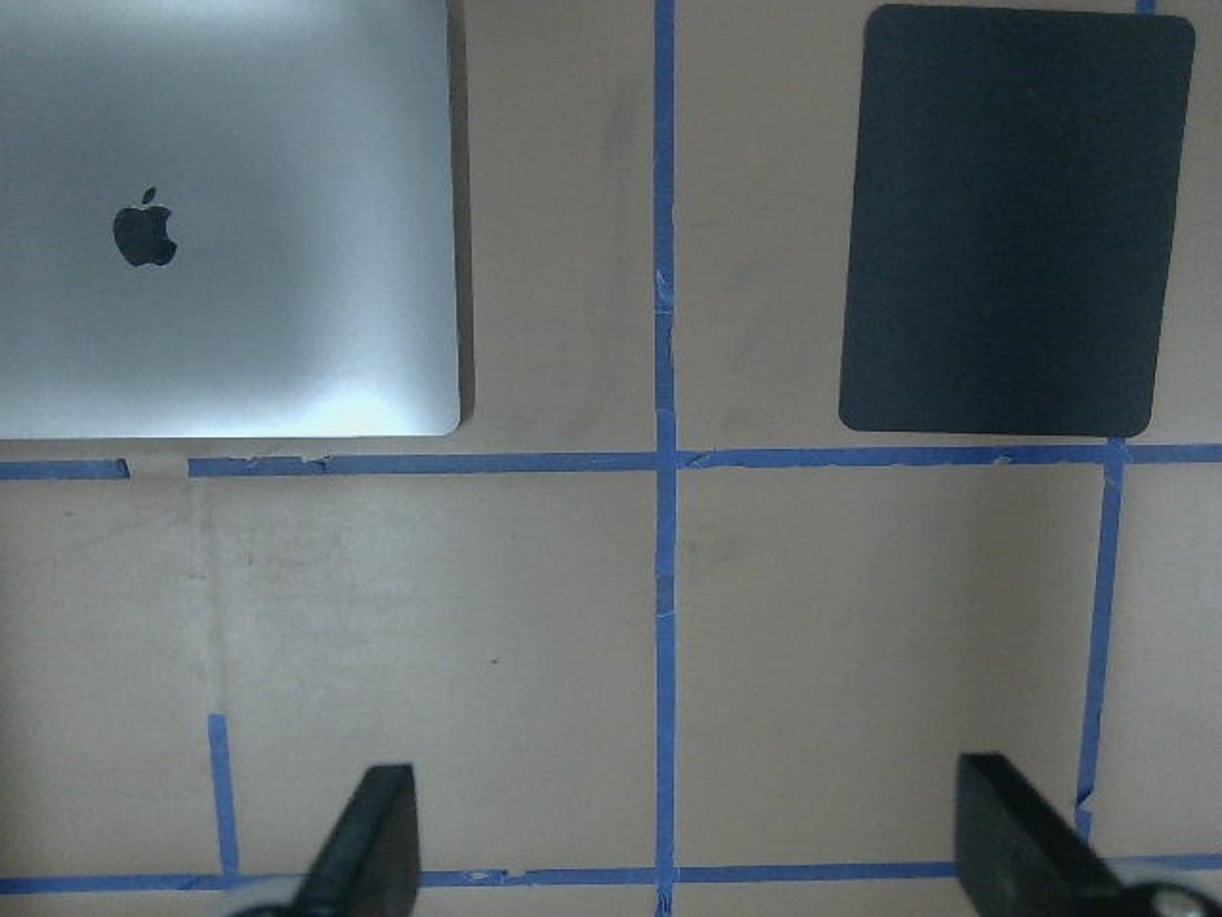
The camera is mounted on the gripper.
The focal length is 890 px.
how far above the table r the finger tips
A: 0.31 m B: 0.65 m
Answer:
A
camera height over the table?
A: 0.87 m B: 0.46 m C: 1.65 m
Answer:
B
